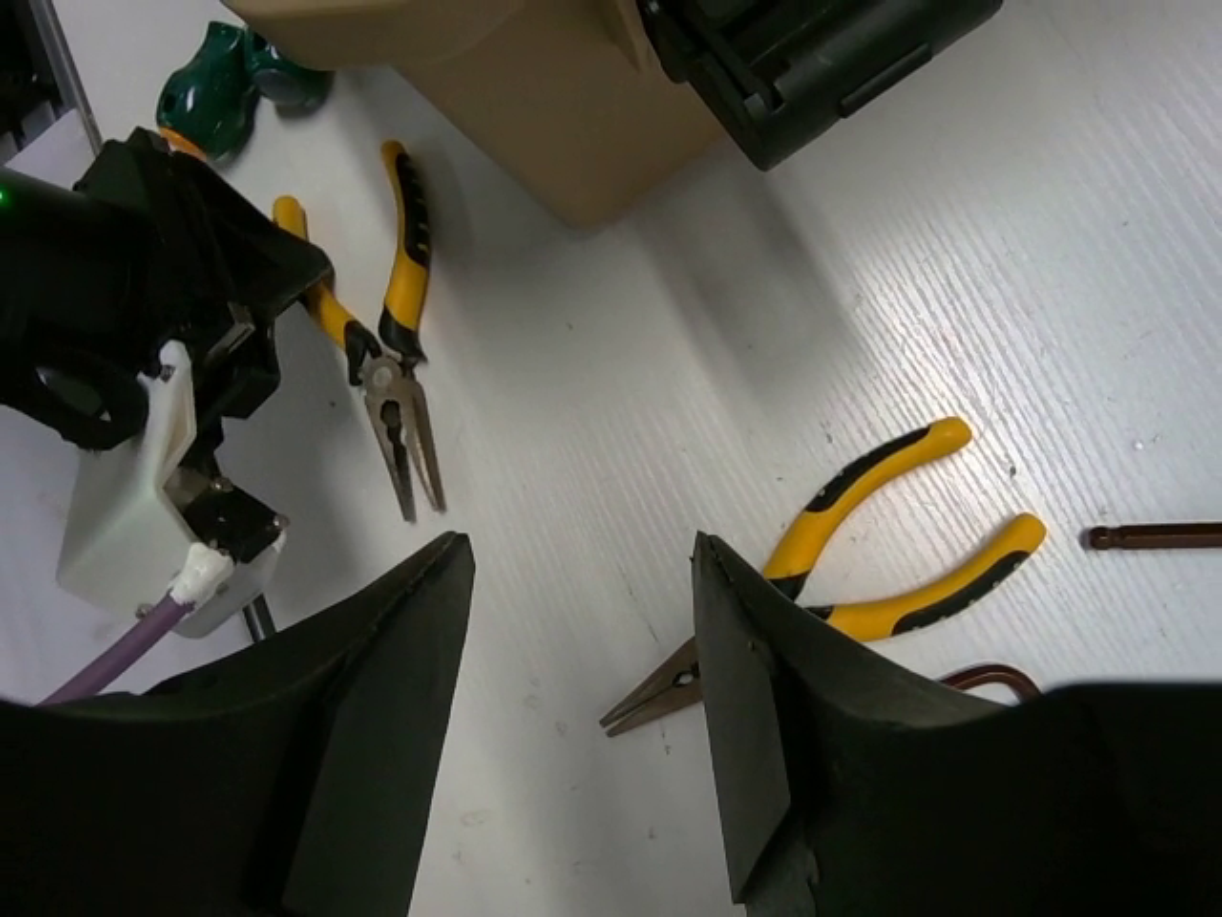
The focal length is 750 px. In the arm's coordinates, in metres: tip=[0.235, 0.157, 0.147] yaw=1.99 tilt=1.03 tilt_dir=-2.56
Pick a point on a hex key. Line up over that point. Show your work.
Hex key: at (1156, 537)
Going straight down, the gripper lands at: (693, 555)
Error right in the picture ≈ 0.149 m
Error up in the picture ≈ 0.006 m
Picture right, in the arm's axes = (cos(yaw), sin(yaw)) = (cos(1.99), sin(1.99)) = (-0.407, 0.913)
Picture up, in the arm's axes = (-sin(yaw), cos(yaw)) = (-0.913, -0.407)
Move = error right × picture right + error up × picture up = 0.149 × (-0.407, 0.913) + 0.006 × (-0.913, -0.407) = (-0.066, 0.134) m
New position = tip + move = (0.235, 0.157) + (-0.066, 0.134) = (0.169, 0.291) m
Distance to move = √((-0.066)² + 0.134²) = 0.149 m
Lined up before moving (within 0.02 m)? 0.149 ≥ 0.02, so no
